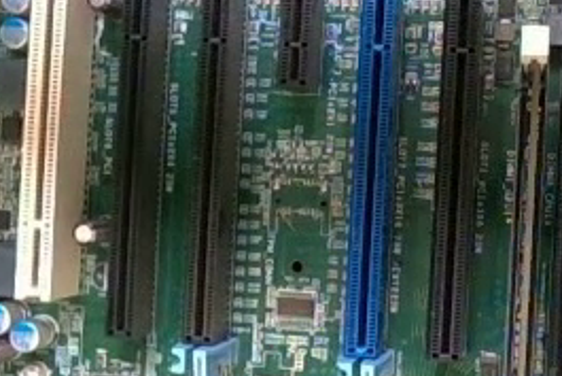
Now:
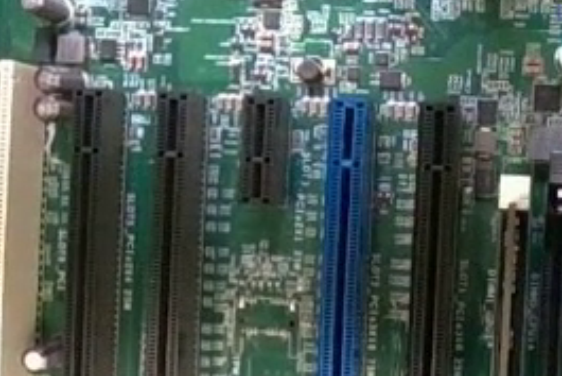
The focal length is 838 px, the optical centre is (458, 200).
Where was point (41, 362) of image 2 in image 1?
[91, 234]
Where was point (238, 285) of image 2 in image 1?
[274, 168]
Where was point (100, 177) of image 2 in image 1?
[148, 64]
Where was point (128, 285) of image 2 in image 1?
[170, 169]
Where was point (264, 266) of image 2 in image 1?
[298, 150]
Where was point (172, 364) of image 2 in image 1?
[212, 241]
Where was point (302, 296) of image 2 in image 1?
[333, 177]
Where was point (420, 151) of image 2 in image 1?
[446, 38]
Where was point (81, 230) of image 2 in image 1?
[130, 112]
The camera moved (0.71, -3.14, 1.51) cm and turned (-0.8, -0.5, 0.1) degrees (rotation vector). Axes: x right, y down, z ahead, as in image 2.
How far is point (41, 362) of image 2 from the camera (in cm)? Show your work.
Match in image 1: (91, 234)
Lens distortion: small
Corrected for the turn = (91, 234) rotated by (0.8, 0.5, -0.1) degrees = (100, 223)
Shift in y = 223 - 362 = -139 px
Pixels from centre = 223 - 200 = 23 px
Depth = (focal length · move down - pixels from centre · move ahead) / shift = (838 · (-3.14) - 23 · 1.51) / (-139) = (-2631.32 - 34.73) / (-139) = -2666.05 / (-139) = 19.2 cm
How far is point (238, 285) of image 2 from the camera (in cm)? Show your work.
Match in image 1: (274, 168)
Lens distortion: small
Corrected for the turn = (274, 168) rotated by (0.8, 0.5, -0.1) degrees = (281, 157)
Shift in y = 157 - 285 = -128 px
Pixels from centre = 157 - 200 = -43 px
Depth = (focal length · move down - pixels from centre · move ahead) / shift = (838 · (-3.14) - (-43) · 1.51) / (-128) = (-2631.32 - (-64.93)) / (-128) = -2566.39 / (-128) = 20.0 cm
